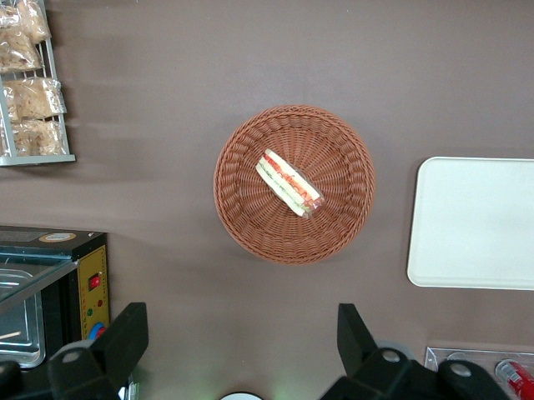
1. From this vantage point, how far off is the sandwich?
A) 913 millimeters
B) 552 millimeters
B)
2. The sandwich is the target. How far do I shift sideways and vertically to align?
A) right by 47 millimeters; up by 23 millimeters
B) right by 47 millimeters; down by 23 millimeters
C) left by 47 millimeters; up by 23 millimeters
D) left by 47 millimeters; down by 23 millimeters
A)
